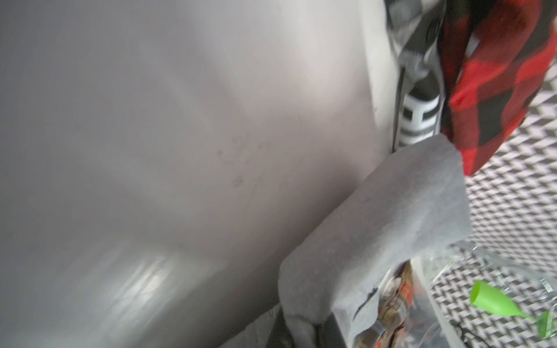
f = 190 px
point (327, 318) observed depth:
72mm
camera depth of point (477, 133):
167mm
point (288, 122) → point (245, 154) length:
25mm
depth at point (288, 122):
89mm
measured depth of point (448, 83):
150mm
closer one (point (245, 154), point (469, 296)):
Point (245, 154)
